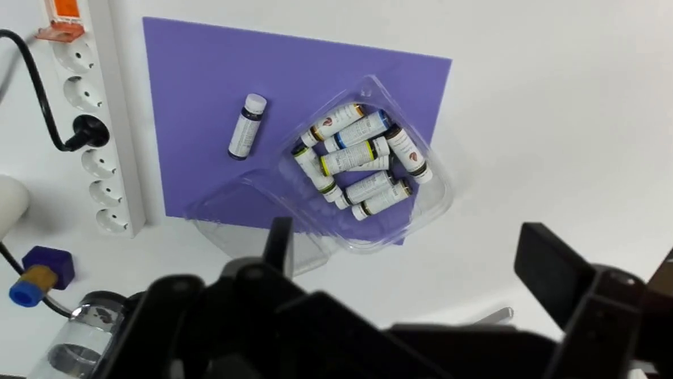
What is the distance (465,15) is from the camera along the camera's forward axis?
426 millimetres

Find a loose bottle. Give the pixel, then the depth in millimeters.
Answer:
(245,129), 474 millimeters

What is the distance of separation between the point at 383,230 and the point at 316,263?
106 mm

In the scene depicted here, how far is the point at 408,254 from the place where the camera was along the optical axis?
0.608 meters

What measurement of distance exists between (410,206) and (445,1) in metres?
0.248

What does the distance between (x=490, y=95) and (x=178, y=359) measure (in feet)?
1.513

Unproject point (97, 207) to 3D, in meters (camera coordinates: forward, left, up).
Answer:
(0.525, 0.304, -0.023)

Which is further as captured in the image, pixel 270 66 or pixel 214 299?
pixel 270 66

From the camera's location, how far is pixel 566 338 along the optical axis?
0.281 ft

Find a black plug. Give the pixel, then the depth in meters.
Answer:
(89, 133), 0.452 meters

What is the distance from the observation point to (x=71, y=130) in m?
0.500

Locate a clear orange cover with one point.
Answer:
(61,32)

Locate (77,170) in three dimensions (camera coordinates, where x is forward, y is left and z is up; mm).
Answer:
(488, 307, 23)

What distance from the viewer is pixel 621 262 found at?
24.03 inches

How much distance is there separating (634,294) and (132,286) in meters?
0.691

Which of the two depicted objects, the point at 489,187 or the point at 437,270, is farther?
the point at 437,270

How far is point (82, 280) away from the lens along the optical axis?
0.654 metres

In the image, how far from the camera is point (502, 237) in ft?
1.924

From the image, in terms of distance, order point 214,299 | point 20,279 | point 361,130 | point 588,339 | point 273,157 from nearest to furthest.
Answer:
point 588,339 < point 214,299 < point 361,130 < point 273,157 < point 20,279

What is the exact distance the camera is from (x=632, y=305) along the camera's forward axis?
0.347 ft
